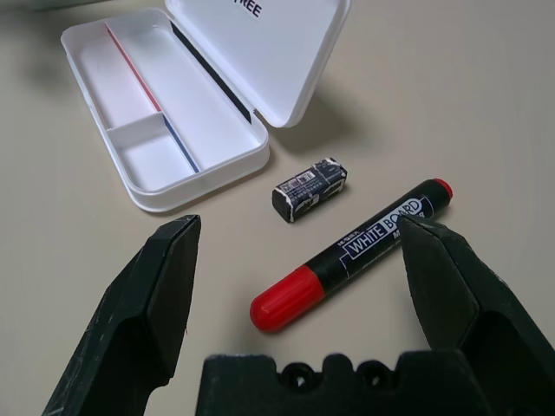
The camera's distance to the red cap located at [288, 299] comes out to fifteen centimetres.
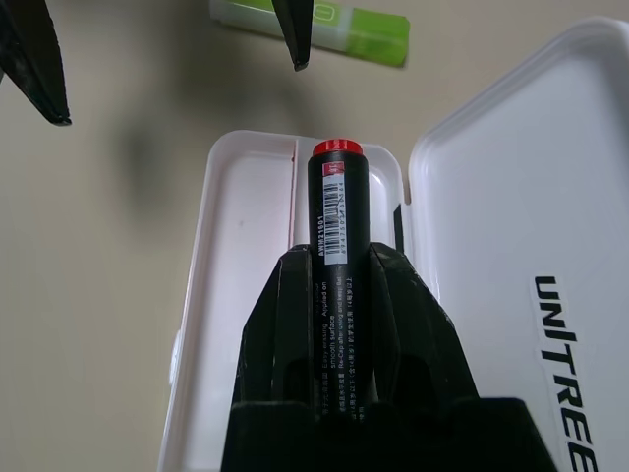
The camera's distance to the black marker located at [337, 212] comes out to eleven centimetres.
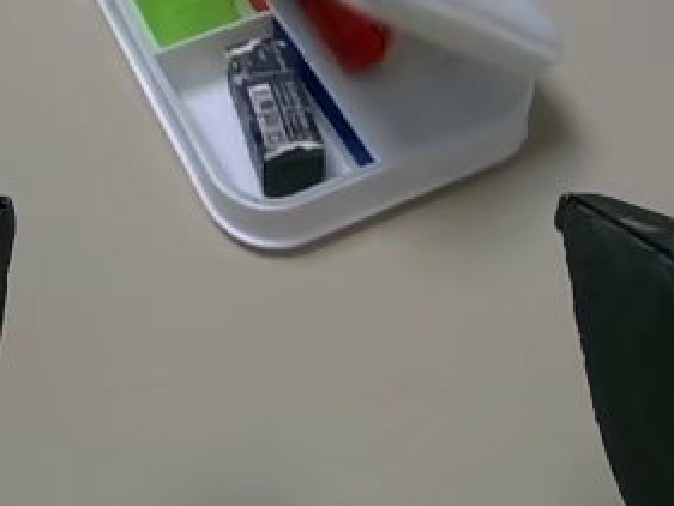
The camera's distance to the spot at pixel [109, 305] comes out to twenty-one centimetres.
